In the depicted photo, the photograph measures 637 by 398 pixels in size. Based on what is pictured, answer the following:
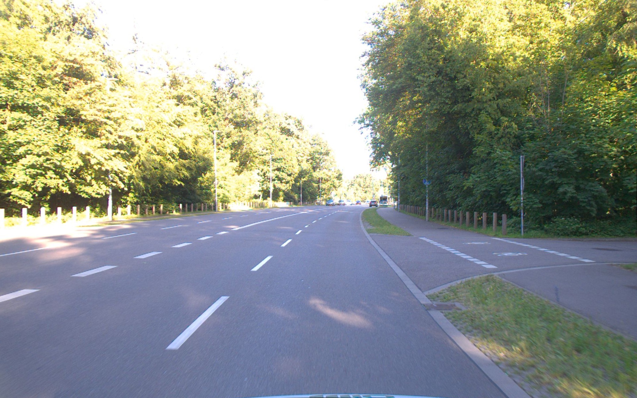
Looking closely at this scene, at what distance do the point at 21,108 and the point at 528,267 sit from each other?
24.5 metres

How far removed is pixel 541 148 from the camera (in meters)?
22.1

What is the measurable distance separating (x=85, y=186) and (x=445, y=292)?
28.6 meters

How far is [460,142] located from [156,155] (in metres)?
22.1

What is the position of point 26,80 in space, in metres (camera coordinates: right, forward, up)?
(-14.43, 25.99, 5.32)

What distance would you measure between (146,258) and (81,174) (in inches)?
927

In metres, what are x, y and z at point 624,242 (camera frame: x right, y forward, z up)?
(10.17, 18.10, -1.51)

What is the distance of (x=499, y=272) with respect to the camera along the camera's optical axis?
1093 centimetres

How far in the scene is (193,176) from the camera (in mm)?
46380

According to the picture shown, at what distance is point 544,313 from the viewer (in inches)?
281

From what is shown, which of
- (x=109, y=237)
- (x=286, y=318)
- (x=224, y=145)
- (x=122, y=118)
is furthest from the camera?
(x=224, y=145)

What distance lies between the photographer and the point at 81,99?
29.8 m

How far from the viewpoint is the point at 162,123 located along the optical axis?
1601 inches

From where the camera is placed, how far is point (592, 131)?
70.0 feet

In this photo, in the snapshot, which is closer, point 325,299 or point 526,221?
point 325,299

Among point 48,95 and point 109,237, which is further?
point 48,95

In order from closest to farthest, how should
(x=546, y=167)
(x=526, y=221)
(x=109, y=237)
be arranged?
(x=109, y=237)
(x=526, y=221)
(x=546, y=167)

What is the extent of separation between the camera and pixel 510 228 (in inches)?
871

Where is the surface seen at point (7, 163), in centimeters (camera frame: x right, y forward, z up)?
(-1587, 2689, 157)

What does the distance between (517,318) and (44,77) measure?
26.8m

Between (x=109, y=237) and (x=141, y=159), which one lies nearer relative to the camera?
(x=109, y=237)

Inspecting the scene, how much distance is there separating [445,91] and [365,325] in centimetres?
2300

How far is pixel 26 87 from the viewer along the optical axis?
26.2 meters
